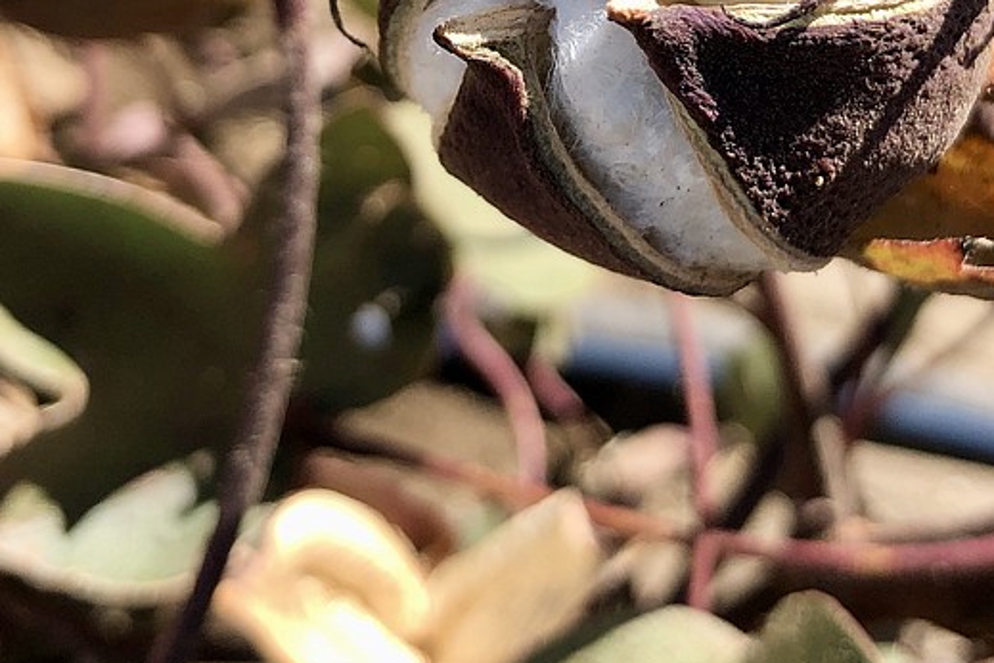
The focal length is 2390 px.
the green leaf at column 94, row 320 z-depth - 18 cm
